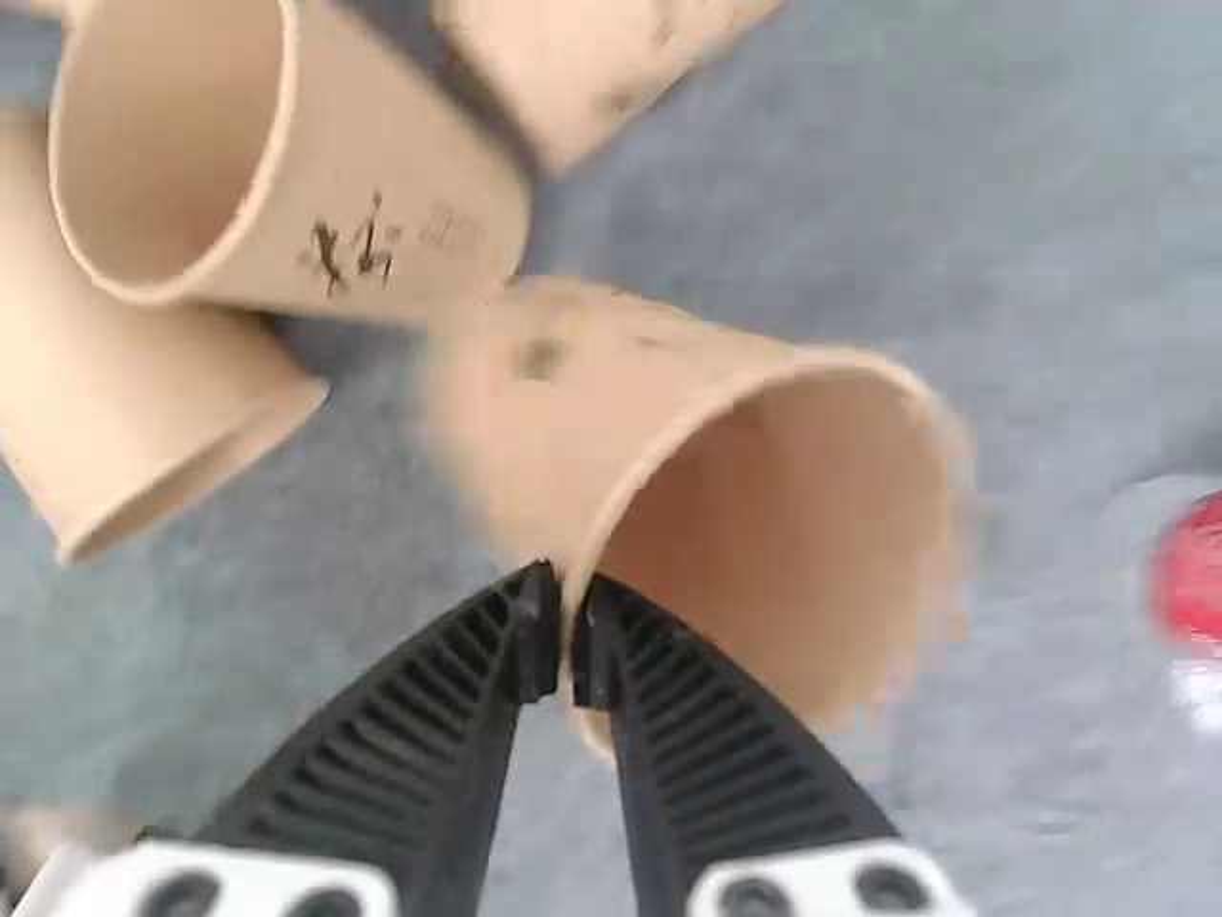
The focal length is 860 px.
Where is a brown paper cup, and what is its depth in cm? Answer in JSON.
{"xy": [371, 224], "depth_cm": 18.0}
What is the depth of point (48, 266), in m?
0.186
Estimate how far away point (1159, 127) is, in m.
0.312
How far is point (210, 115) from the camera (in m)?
0.195
